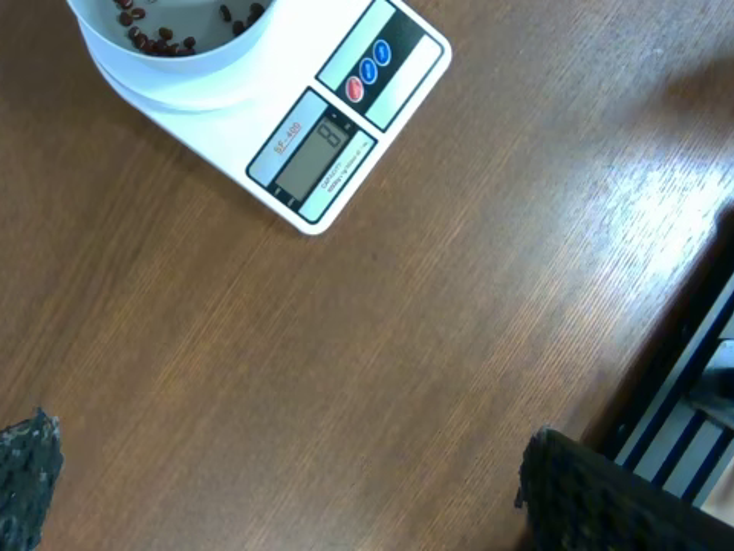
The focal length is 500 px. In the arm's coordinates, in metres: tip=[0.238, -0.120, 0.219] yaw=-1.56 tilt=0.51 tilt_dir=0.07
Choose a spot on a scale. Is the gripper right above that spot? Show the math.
Scale: pixel (320, 138)
Going straight down, the gripper lands at: (309, 345)
Error right in the image ≈ 0.006 m
Error up in the image ≈ 0.130 m
Image right, in the arm's axes = (cos(yaw), sin(yaw)) = (cos(-1.56), sin(-1.56)) = (0.011, -1.000)
Image up, in the arm's axes = (-sin(yaw), cos(yaw)) = (1.000, 0.011)
Move = error right × image right + error up × image up = 0.006 × (0.011, -1.000) + 0.130 × (1.000, 0.011) = (0.130, -0.005) m
Goal = tip + move = (0.238, -0.120) + (0.130, -0.005) = (0.368, -0.125) m
Length of the move = √(0.130² + (-0.005)²) = 0.130 m
Lined up (within 0.02 m)? 0.130 ≥ 0.02, so no
